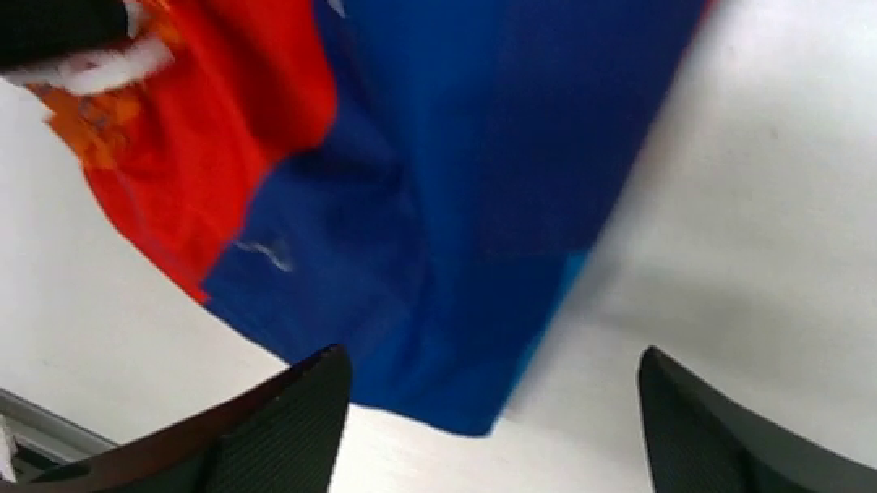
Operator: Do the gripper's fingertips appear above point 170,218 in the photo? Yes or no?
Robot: no
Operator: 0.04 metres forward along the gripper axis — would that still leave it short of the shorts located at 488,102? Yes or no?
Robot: yes
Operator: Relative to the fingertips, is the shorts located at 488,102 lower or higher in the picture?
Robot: higher
